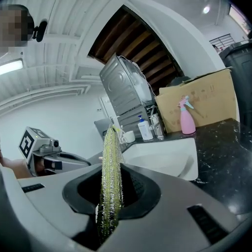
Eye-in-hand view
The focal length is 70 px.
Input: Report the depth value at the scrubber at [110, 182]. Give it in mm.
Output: Approximately 57 millimetres.
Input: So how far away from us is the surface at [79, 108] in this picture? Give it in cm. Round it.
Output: Roughly 206 centimetres.
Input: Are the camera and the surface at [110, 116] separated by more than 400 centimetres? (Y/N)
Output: N
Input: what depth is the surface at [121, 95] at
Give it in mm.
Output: Estimated at 982 millimetres.
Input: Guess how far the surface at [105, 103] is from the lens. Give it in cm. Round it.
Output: Maybe 279 centimetres.
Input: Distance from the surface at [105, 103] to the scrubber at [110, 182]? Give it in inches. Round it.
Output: Somewhere around 118 inches.
